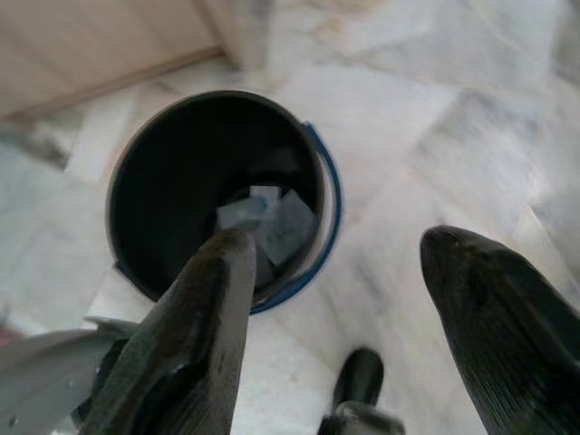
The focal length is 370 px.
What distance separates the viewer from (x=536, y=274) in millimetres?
67

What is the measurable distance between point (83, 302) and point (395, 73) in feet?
2.677

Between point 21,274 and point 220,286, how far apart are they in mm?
1004

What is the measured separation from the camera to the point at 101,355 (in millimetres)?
306

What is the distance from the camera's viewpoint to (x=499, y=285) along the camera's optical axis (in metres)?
0.066

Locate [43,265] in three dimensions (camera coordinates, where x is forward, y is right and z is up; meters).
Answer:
(0.846, -0.566, -0.113)

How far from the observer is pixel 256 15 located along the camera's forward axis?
0.860 meters

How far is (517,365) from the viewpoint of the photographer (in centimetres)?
6.2

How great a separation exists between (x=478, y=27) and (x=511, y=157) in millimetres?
278

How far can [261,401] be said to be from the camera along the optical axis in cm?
65.7

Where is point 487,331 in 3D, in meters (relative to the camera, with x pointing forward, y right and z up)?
(0.070, 0.038, -0.022)

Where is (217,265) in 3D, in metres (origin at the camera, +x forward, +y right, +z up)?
(0.067, -0.013, -0.009)

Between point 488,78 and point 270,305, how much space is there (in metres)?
0.596

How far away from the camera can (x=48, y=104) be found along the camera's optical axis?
33.68 inches

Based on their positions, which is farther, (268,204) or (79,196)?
(79,196)

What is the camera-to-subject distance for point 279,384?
65.6cm

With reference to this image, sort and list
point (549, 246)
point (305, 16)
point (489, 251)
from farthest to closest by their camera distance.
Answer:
point (305, 16) > point (549, 246) > point (489, 251)

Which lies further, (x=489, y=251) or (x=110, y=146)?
(x=110, y=146)

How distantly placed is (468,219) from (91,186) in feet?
2.659

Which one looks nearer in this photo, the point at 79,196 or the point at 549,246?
the point at 549,246

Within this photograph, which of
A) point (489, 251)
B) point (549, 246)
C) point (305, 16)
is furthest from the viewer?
point (305, 16)

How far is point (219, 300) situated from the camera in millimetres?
65

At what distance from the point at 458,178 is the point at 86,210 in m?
0.800
